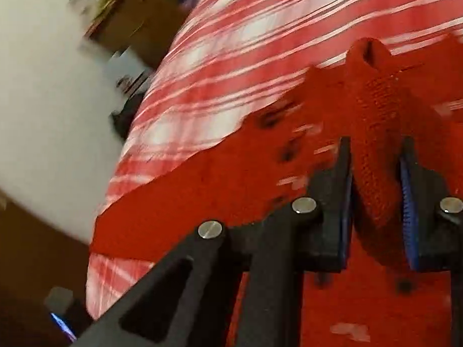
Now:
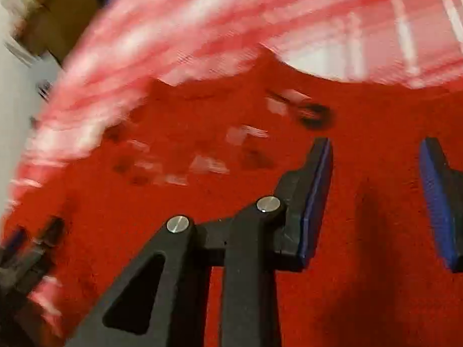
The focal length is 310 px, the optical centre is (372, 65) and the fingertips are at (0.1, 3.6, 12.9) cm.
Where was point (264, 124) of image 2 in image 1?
out of view
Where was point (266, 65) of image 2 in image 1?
[453, 44]
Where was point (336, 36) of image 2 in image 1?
out of view
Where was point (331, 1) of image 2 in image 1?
out of view
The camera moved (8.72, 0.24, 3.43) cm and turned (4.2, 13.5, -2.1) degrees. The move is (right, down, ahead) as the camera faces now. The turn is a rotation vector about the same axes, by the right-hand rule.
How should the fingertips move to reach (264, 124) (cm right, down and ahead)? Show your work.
In image 1: out of view, so can't triangulate
Depth ≈ 20.1 cm
Right of the camera ≈ -7.4 cm
Down from the camera ≈ 4.0 cm
Offset = (right, down, depth) − fingertips = (-7.4, 4.0, 20.1) − (0.1, 3.6, 12.9) = (-7.5, 0.4, 7.2) cm
Between the fingers? no
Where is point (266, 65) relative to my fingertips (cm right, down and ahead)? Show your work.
In image 1: (453, 44)
Lens distortion: small
Corrected for the turn = (453, 44) rotated by (-4.2, -13.5, 2.1) degrees = (378, 69)
Parallax in x = 378 − 266 = 112 px
Pixels from centre = 378 − 372 = 6 px
Depth = (focal length × move right − pixels from centre × move ahead) / parallax = (310 × 8.72 − 6 × 3.43) / 112 = (2703.2 − 20.58) / 112 = 2682.62 / 112 = 24.0 cm
Right of the camera ≈ -8.5 cm
Down from the camera ≈ 0.0 cm
Offset = (right, down, depth) − fingertips = (-8.5, 0.0, 24.0) − (0.1, 3.6, 12.9) = (-8.6, -3.6, 11.1) cm
Between the fingers? no
